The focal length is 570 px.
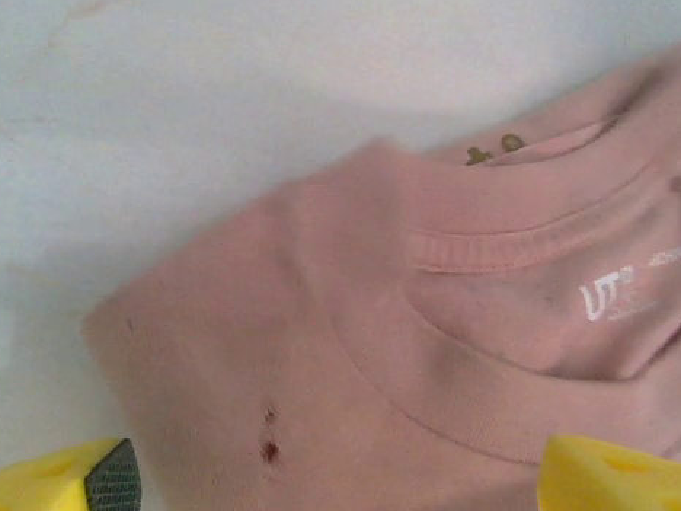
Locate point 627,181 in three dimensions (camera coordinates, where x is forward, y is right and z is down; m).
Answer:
(0.185, 0.092, -0.024)

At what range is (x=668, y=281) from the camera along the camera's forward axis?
7.12 inches

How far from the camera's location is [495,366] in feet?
0.490

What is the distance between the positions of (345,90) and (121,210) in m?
0.074

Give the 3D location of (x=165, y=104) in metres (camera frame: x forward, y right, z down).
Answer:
(0.149, -0.046, -0.040)

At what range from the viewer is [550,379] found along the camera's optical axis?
0.155m

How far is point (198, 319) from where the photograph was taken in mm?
133

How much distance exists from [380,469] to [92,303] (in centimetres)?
8.1

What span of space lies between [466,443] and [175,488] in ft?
0.235

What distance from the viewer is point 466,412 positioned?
146 millimetres

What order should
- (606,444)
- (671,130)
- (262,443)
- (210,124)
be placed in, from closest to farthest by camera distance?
(606,444) < (262,443) < (210,124) < (671,130)

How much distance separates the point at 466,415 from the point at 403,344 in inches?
0.96

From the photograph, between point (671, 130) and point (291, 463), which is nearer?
point (291, 463)

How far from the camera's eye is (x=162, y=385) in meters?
0.130

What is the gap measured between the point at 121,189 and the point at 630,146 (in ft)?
0.520

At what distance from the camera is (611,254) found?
0.174 metres

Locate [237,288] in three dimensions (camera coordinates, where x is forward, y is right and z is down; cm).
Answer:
(13.6, -2.4, 0.8)

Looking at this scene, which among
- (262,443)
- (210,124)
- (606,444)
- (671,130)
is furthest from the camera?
(671,130)

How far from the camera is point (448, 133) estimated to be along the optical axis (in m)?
0.186

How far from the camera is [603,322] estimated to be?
0.168 metres

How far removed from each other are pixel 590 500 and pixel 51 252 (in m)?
0.123

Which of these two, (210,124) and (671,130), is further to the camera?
(671,130)

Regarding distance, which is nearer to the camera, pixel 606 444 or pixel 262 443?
pixel 606 444
